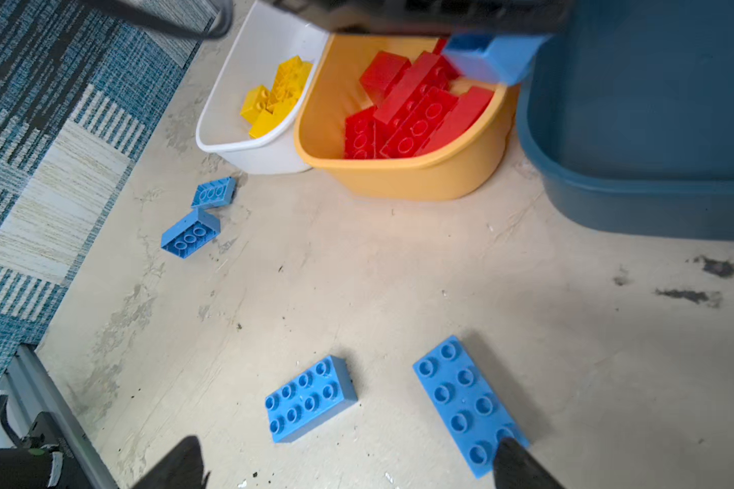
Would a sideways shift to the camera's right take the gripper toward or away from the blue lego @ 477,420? toward
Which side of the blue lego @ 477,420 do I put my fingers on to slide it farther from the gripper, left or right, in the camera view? left
